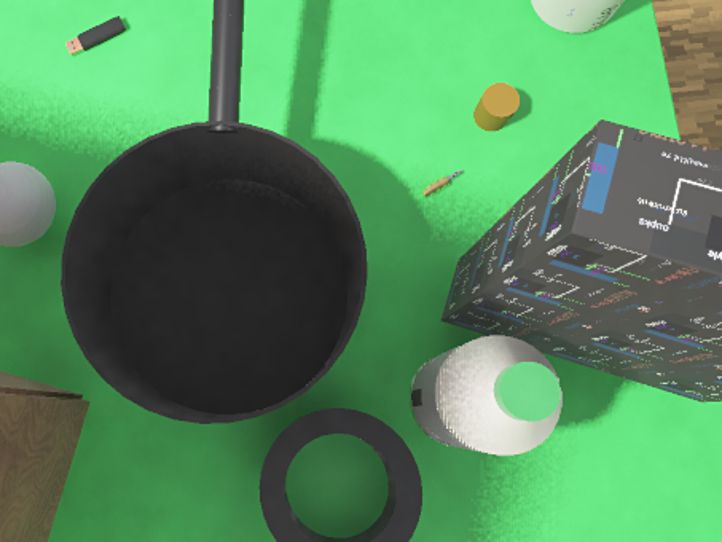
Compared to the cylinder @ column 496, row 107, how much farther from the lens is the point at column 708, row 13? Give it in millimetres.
882 mm
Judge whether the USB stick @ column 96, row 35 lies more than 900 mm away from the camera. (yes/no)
no
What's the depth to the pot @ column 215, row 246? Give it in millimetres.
599 mm
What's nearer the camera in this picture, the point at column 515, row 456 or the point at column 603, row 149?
the point at column 603, row 149
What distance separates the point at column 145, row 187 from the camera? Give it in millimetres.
558 mm
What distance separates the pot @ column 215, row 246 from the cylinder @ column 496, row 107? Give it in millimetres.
242 mm
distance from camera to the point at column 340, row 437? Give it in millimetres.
583 mm
